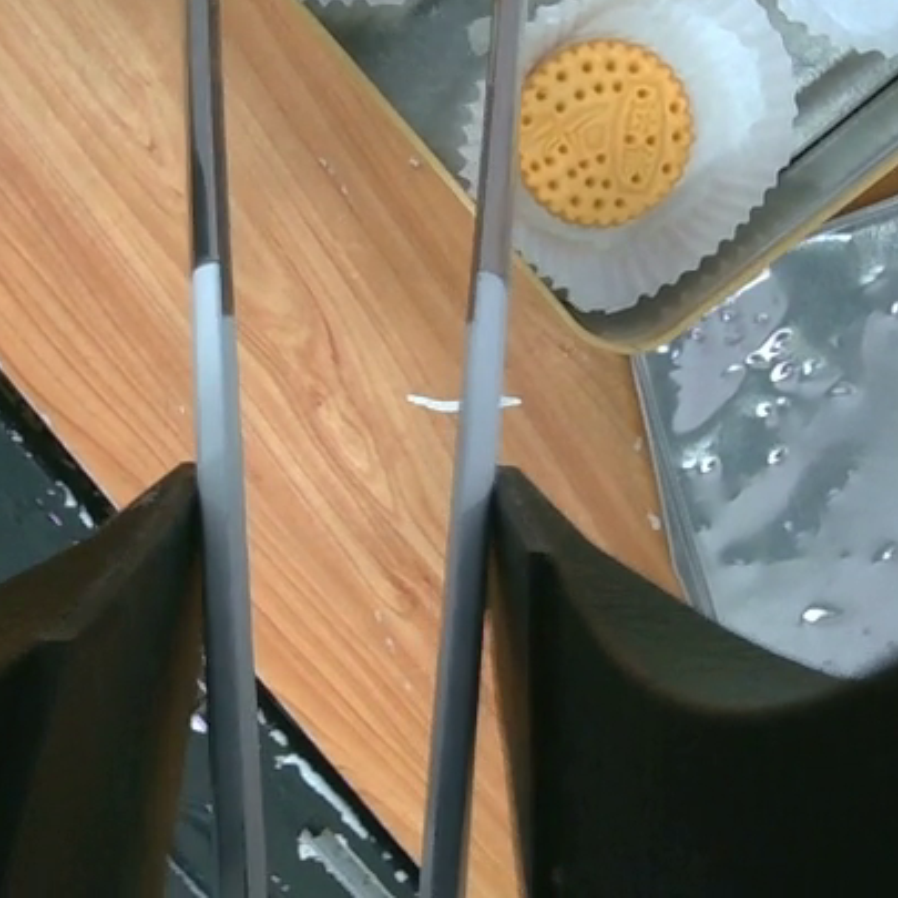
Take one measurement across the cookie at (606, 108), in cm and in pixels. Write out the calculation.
Real span: about 4.8 cm
Endpoints: (606, 41), (606, 227)
Span in pixels = 227 - 41 = 186 px
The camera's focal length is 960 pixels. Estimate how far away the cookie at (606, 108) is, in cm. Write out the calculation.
Distance = focal length * real span / span in pixels = 960 * 4.8 / 186 = 24.8 cm
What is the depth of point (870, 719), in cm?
4.1
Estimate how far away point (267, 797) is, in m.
0.331
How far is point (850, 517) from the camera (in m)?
0.296
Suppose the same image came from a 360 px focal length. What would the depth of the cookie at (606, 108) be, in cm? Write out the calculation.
Distance = focal length * real span / span in pixels = 360 * 4.8 / 186 = 9.3 cm
